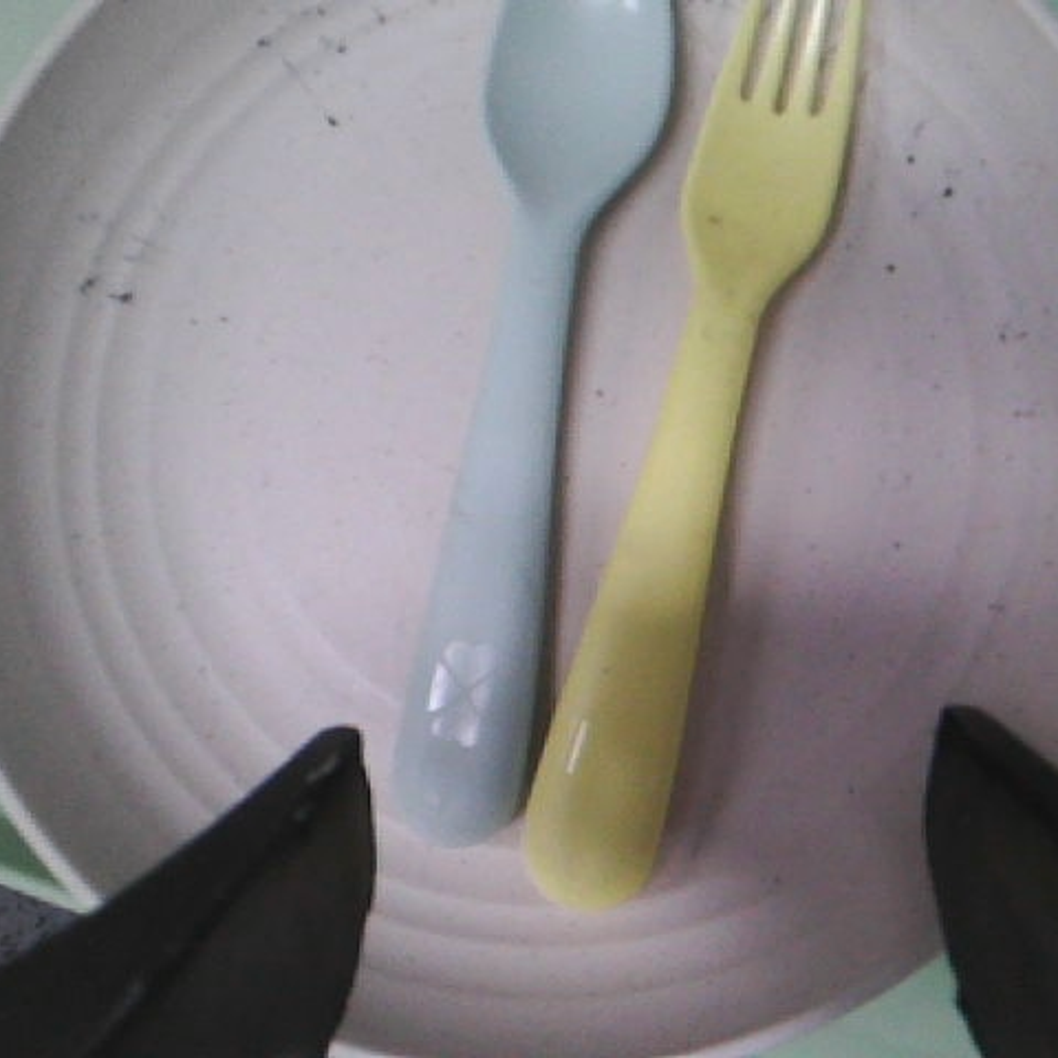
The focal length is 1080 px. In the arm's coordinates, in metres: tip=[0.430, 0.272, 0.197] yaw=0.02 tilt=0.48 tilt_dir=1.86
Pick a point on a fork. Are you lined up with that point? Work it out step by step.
Fork: at (768, 164)
Where the gripper would land: (722, 734)
Error right in the image ≈ 0.011 m
Error up in the image ≈ 0.096 m
Image right, in the arm's axes = (cos(yaw), sin(yaw)) = (cos(0.02), sin(0.02)) = (1.000, 0.020)
Image up, in the arm's axes = (-sin(yaw), cos(yaw)) = (-0.020, 1.000)
Move = error right × image right + error up × image up = 0.011 × (1.000, 0.020) + 0.096 × (-0.020, 1.000) = (0.009, 0.096) m
Goal = tip + move = (0.430, 0.272) + (0.009, 0.096) = (0.439, 0.368) m
Distance to move = √(0.009² + 0.096²) = 0.096 m
Lined up (within 0.02 m)? 0.096 ≥ 0.02, so no
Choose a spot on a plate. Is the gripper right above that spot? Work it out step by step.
Plate: at (228, 247)
Where the gripper would land: (722, 734)
Error right in the image ≈ -0.083 m
Error up in the image ≈ 0.086 m
Image right, in the arm's axes = (cos(yaw), sin(yaw)) = (cos(0.02), sin(0.02)) = (1.000, 0.020)
Image up, in the arm's axes = (-sin(yaw), cos(yaw)) = (-0.020, 1.000)
Move = error right × image right + error up × image up = -0.083 × (1.000, 0.020) + 0.086 × (-0.020, 1.000) = (-0.085, 0.084) m
Goal = tip + move = (0.430, 0.272) + (-0.085, 0.084) = (0.345, 0.356) m
Distance to move = √((-0.085)² + 0.084²) = 0.120 m
Lined up (within 0.02 m)? 0.120 ≥ 0.02, so no
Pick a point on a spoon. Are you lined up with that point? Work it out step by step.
Spoon: at (580, 67)
Where the gripper would land: (722, 734)
Error right in the image ≈ -0.020 m
Error up in the image ≈ 0.111 m
Image right, in the arm's axes = (cos(yaw), sin(yaw)) = (cos(0.02), sin(0.02)) = (1.000, 0.020)
Image up, in the arm's axes = (-sin(yaw), cos(yaw)) = (-0.020, 1.000)
Move = error right × image right + error up × image up = -0.020 × (1.000, 0.020) + 0.111 × (-0.020, 1.000) = (-0.022, 0.111) m
Goal = tip + move = (0.430, 0.272) + (-0.022, 0.111) = (0.408, 0.383) m
Distance to move = √((-0.022)² + 0.111²) = 0.113 m
Lined up (within 0.02 m)? 0.113 ≥ 0.02, so no
